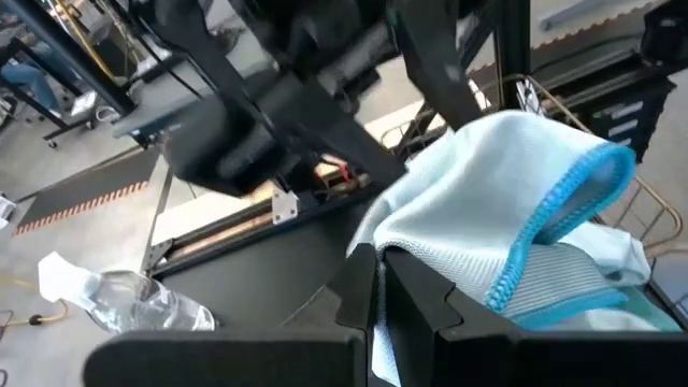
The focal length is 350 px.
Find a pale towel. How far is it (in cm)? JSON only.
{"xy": [457, 238], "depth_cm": 11.3}
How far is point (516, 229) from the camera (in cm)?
11.7
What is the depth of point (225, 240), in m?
0.675
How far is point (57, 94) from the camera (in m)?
3.853
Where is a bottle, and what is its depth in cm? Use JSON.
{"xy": [130, 303], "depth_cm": 45.8}
